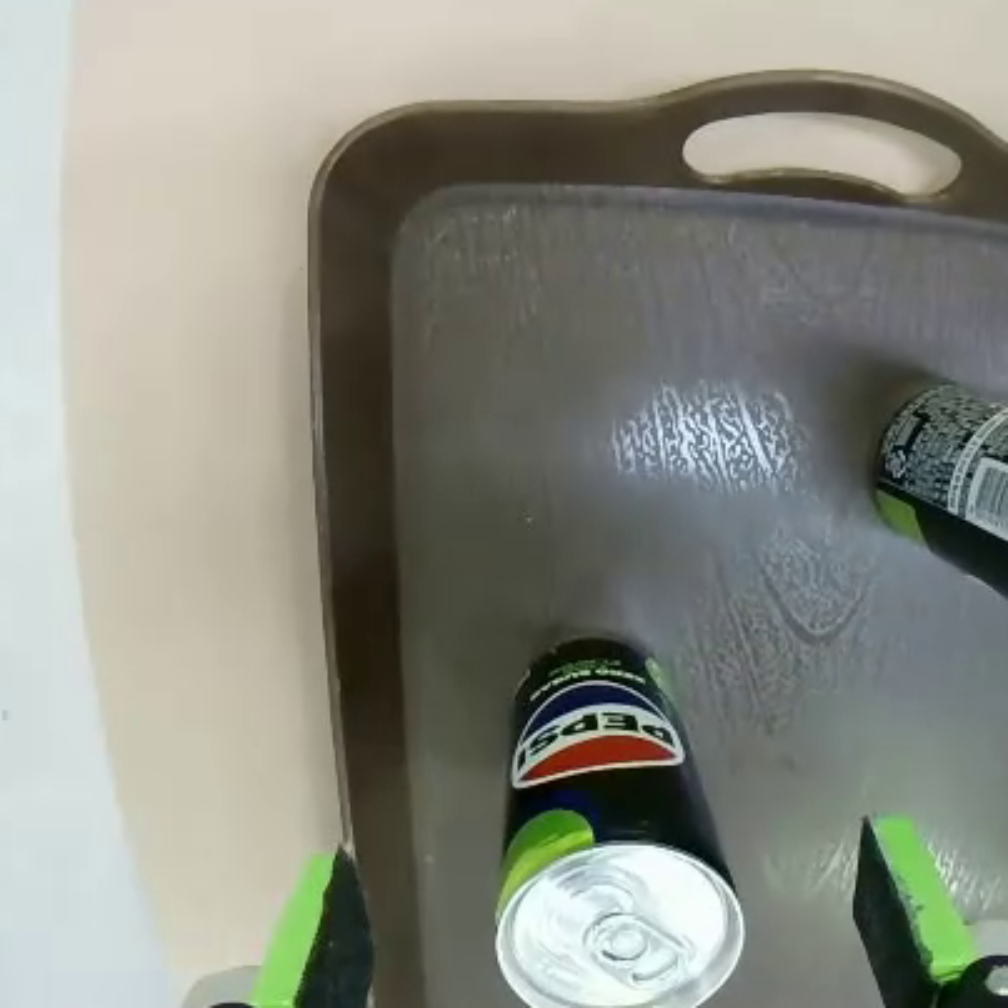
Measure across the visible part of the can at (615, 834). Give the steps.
Physical span ≈ 4.5 cm
Opposite edges: (506, 834), (714, 834)
Span in pixels = 714 - 506 = 208 px
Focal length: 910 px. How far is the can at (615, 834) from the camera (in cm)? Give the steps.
Depth = focal length · physical span / span in pixels = 910 · 4.5 / 208 = 19.7 cm
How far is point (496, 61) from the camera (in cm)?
23.2
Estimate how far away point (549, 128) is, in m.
0.224
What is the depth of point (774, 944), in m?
0.329
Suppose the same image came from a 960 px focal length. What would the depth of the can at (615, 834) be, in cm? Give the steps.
Depth = focal length · physical span / span in pixels = 960 · 4.5 / 208 = 20.8 cm
